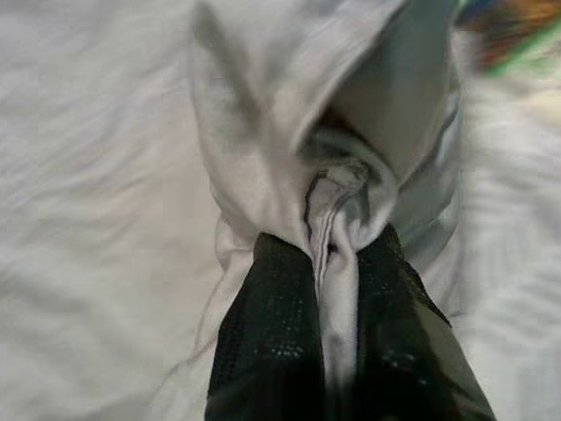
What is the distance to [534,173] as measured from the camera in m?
0.286

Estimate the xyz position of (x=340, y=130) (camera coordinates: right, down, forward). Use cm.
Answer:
(1.0, -1.4, 6.9)

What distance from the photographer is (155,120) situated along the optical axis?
378mm

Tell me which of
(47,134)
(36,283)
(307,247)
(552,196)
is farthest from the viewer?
(47,134)

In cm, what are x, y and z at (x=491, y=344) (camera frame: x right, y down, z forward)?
(13.4, 8.5, 24.7)

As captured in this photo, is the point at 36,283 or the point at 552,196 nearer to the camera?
the point at 552,196

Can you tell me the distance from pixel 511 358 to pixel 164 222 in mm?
258

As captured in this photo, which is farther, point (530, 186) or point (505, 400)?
point (530, 186)

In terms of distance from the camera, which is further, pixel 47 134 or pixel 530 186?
pixel 47 134

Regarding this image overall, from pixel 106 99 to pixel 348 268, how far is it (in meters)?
0.415

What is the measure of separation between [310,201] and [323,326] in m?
0.022

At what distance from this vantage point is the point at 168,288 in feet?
0.860

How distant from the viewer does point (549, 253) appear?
0.261 metres

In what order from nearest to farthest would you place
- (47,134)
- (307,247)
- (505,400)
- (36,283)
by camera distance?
(307,247) < (505,400) < (36,283) < (47,134)

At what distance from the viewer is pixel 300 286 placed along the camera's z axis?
6.3cm

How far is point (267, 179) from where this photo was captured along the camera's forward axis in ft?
0.250

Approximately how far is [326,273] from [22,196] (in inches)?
15.90

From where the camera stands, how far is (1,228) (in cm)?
36.5

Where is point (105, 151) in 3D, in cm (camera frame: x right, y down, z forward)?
(-16.7, -5.6, 37.8)

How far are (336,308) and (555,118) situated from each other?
329 mm

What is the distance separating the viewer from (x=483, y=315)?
0.253m

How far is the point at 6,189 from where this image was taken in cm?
38.7

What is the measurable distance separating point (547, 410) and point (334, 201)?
0.830 ft
